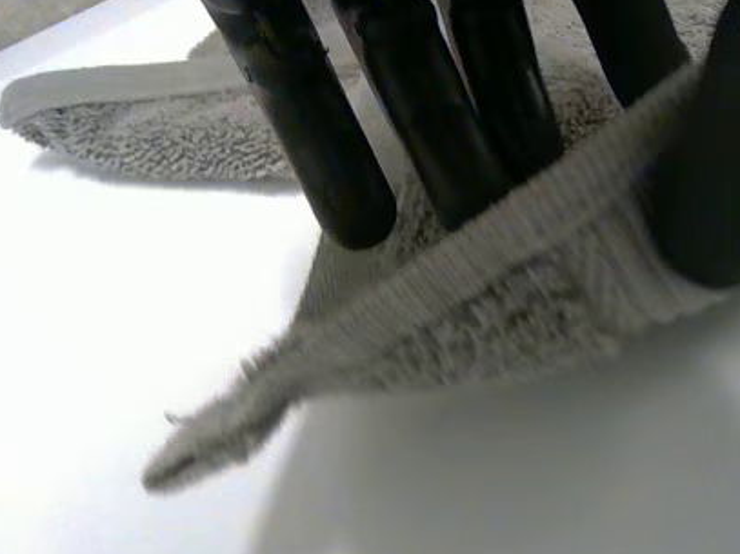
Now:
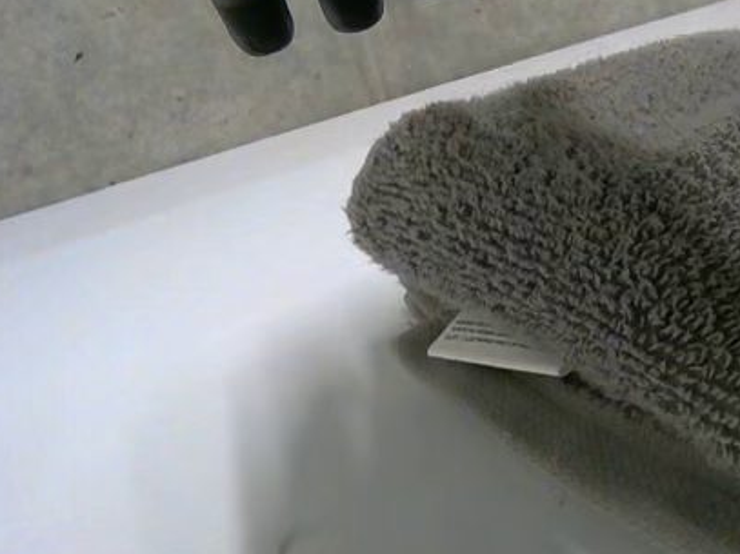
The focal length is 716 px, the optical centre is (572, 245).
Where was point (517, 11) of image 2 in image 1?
out of view
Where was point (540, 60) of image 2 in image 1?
out of view
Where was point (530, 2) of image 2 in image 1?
out of view
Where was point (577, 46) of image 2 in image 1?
out of view
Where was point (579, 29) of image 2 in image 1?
out of view
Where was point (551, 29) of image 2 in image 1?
out of view
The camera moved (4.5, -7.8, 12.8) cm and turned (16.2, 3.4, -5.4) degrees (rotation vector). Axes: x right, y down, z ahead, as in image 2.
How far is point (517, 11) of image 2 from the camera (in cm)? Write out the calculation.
Match in image 1: out of view, so can't triangulate
Depth ≈ 67.9 cm
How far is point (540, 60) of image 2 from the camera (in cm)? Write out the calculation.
Match in image 1: out of view, so can't triangulate
Depth ≈ 68.0 cm
